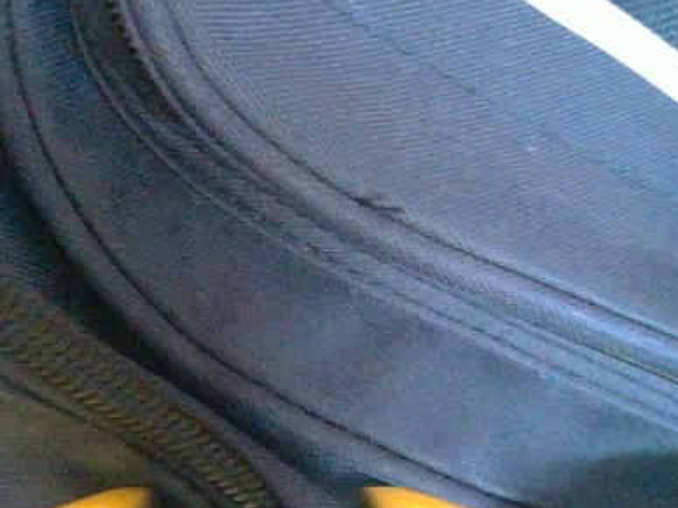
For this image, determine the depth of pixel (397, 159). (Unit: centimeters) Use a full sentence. Relative to the camera, pixel (397, 159) sits at a depth of 11.3 cm.
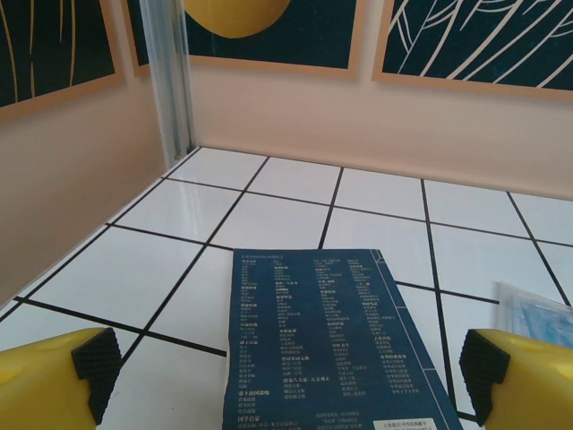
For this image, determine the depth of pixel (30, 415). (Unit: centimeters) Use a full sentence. Relative to the camera, pixel (30, 415) sits at a depth of 6.4 cm.
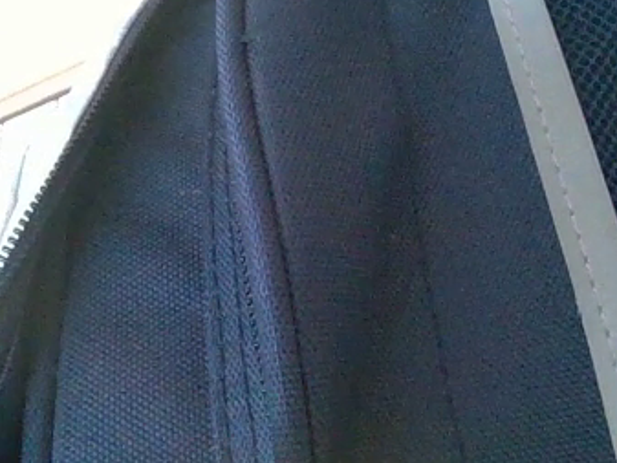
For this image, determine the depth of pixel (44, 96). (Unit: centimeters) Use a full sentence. Relative to the camera, pixel (44, 96) sits at a depth of 68.7 cm.
